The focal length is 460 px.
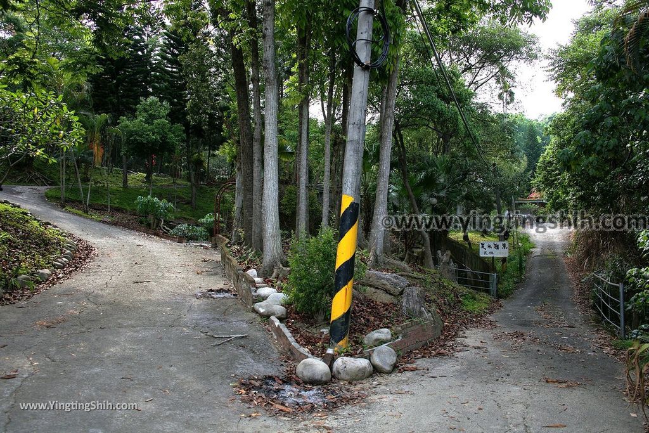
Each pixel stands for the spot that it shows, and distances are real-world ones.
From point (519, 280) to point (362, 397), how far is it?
19512 millimetres

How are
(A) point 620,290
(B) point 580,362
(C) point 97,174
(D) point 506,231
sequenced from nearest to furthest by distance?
(B) point 580,362 < (A) point 620,290 < (D) point 506,231 < (C) point 97,174

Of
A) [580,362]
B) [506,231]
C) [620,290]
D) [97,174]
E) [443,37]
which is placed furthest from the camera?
[97,174]

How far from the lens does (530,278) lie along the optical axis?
75.8ft

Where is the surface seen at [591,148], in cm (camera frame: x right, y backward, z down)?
(486, -834, -124)

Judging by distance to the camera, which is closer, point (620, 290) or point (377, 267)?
point (620, 290)

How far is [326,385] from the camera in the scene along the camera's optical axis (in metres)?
5.81

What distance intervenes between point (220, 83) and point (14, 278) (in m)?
14.3

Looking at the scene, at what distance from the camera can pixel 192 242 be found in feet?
68.4

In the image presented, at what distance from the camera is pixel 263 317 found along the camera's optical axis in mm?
7879

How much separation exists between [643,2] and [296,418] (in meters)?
7.83

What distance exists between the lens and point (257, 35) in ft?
34.9

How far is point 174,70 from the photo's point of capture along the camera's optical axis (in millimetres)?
33156

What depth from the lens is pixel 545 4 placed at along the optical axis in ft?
35.9

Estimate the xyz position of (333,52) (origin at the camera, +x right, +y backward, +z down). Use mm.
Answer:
(228, -11344, -4068)

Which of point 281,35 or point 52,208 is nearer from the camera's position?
point 281,35

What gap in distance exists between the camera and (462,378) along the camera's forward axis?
6133mm

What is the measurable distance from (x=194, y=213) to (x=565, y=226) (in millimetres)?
27990

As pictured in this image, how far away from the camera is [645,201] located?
11859mm

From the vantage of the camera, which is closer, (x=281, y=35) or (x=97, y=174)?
(x=281, y=35)

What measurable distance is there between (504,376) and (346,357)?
2162 millimetres

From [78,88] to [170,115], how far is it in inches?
332

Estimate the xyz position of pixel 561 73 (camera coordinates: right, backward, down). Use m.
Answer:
(9.93, -19.14, -5.99)
